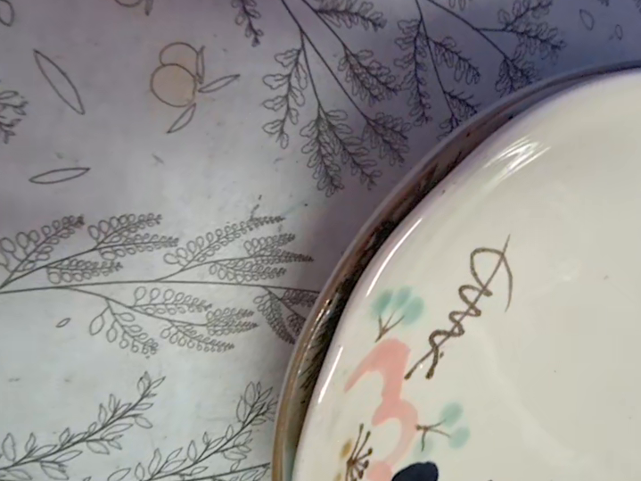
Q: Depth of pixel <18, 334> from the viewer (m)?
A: roughly 0.154 m
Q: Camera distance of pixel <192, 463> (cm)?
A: roughly 17.9 cm
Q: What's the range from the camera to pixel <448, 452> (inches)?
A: roughly 7.0 in
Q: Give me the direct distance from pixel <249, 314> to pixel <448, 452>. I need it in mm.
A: roughly 70 mm
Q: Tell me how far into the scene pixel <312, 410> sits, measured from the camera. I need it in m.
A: roughly 0.141 m
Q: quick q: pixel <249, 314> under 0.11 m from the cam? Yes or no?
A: no
